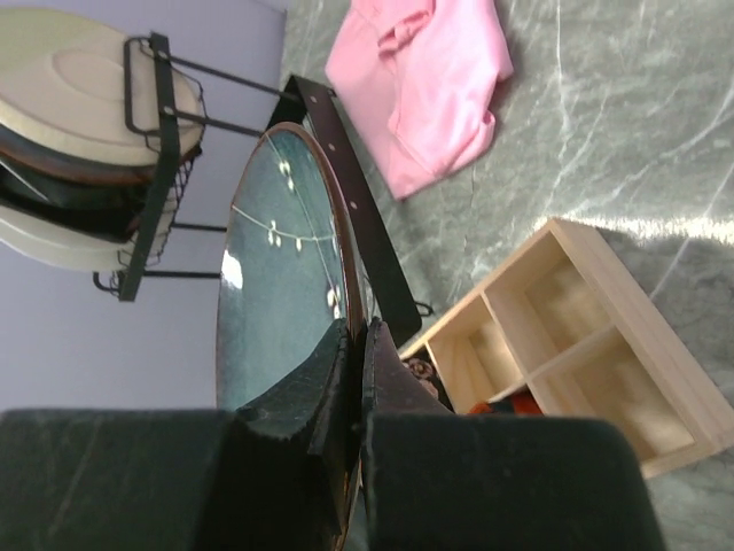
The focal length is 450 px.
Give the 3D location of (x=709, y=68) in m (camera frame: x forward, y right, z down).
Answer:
(0.278, 0.208, -0.128)

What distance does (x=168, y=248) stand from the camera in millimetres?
678

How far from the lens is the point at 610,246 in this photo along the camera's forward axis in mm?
322

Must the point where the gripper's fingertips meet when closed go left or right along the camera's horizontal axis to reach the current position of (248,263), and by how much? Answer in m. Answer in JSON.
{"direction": "left", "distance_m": 0.069}

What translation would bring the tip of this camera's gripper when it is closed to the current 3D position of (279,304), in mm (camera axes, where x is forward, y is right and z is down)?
(85, -45, -2)

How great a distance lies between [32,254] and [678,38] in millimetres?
603

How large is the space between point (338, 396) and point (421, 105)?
0.428m

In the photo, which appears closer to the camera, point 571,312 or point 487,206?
point 571,312

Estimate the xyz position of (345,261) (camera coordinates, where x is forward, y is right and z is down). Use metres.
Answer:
(0.138, -0.009, -0.004)

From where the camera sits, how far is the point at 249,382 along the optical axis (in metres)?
0.255

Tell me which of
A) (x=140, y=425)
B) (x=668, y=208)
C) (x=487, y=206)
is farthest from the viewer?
(x=487, y=206)

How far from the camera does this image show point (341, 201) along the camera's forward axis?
0.487 feet

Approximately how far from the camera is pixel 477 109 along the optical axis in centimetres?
40.9

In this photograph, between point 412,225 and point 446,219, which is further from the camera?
point 412,225

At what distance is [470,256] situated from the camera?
42.8cm

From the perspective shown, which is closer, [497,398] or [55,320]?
[497,398]

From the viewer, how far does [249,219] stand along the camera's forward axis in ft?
0.848

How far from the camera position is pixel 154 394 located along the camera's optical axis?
2.673 ft

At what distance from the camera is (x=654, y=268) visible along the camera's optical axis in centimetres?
29.8

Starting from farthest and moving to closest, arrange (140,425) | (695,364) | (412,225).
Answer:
(412,225) > (695,364) > (140,425)

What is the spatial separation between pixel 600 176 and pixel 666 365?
0.145 m

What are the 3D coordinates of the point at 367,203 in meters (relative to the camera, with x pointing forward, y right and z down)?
(0.505, -0.009, -0.077)

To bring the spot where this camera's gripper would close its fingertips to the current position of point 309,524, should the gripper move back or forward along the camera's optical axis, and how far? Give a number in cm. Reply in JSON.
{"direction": "back", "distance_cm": 8.1}

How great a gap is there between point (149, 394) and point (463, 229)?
67.3 cm

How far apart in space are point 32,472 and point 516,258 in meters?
0.320

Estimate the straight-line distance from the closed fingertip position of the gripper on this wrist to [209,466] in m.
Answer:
0.116

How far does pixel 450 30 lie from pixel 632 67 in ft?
0.612
